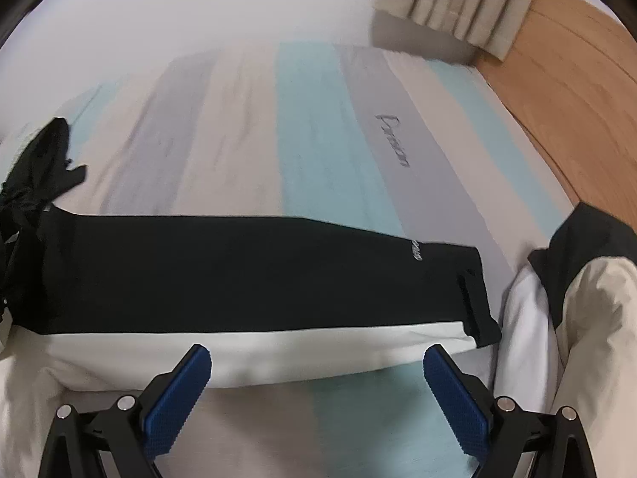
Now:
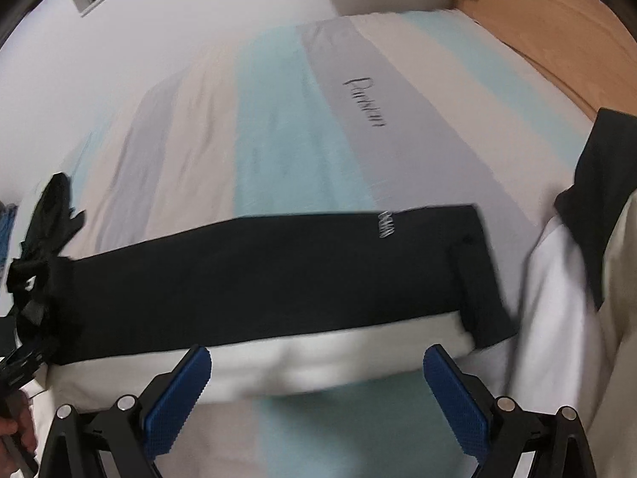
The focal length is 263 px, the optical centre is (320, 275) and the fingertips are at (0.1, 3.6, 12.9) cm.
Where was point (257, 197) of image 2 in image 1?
[303, 201]
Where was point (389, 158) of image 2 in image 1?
[413, 197]
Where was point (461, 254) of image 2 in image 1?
[468, 281]
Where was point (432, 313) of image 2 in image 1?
[442, 321]
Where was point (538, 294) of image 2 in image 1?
[517, 315]
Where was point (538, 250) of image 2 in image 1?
[518, 286]
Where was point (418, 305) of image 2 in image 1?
[432, 313]
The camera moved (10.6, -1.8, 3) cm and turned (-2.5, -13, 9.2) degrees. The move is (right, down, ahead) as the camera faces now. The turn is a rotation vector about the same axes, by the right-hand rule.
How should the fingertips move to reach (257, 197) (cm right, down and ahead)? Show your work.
Match in image 1: (303, 201)
Lens distortion: small
Corrected for the turn = (303, 201) rotated by (2.5, 13, -9.2) degrees = (350, 187)
Shift in x = 350 - 257 = 93 px
Pixels from centre = 350 - 320 = 30 px
Depth = (focal length * move right - pixels from centre * move ahead) / shift = (263 * 10.6 - 30 * 3) / 93 = (2787.8 - 90) / 93 = 2697.8 / 93 = 29.0 cm
Right of the camera: about -7.3 cm
Down from the camera: about -9.2 cm
From the fingertips = (right, down, depth) - fingertips = (-7.3, -9.2, 29.0) - (0.1, 3.6, 12.9) = (-7.4, -12.8, 16.1) cm
Between the fingers? no
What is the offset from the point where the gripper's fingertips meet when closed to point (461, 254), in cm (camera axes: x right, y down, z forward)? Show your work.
Match in image 1: (468, 281)
Lens distortion: too large to triangulate
Estimated depth: about 19.3 cm
Right of the camera: about 11.6 cm
Down from the camera: about -1.8 cm
From the fingertips = (right, down, depth) - fingertips = (11.6, -1.8, 19.3) - (0.1, 3.6, 12.9) = (11.5, -5.4, 6.4) cm
Between the fingers? no
